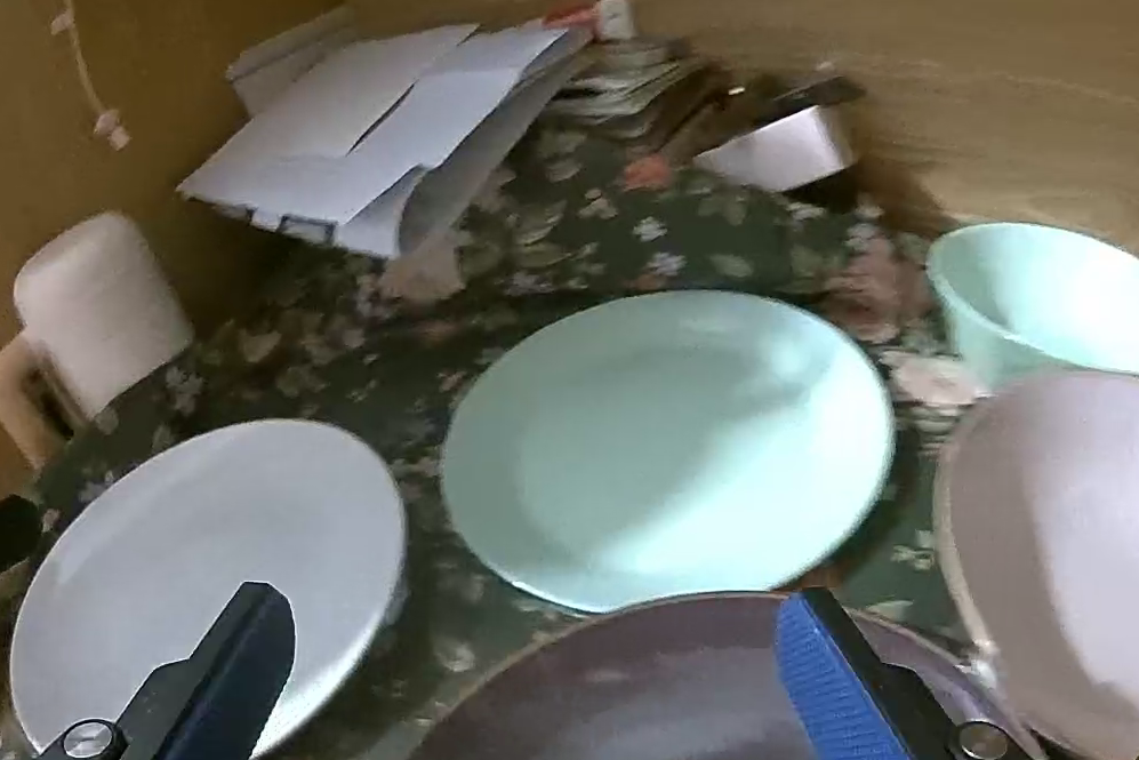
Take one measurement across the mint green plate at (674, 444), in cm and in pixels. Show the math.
Actual size ≈ 18.4 cm
Opposite edges: (442, 479), (891, 416)
Size in pixels = √((891 − 442)² + (479 − 416)²) = 453 px
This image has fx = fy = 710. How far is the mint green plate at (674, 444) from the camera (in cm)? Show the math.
Distance = focal length × actual size / size in pixels = 710 × 18.4 / 453 = 28.8 cm
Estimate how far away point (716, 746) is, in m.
0.19
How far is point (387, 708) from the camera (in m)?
0.22
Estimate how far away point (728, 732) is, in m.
0.19
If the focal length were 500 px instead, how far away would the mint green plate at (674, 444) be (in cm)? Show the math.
Distance = focal length × actual size / size in pixels = 500 × 18.4 / 453 = 20.3 cm
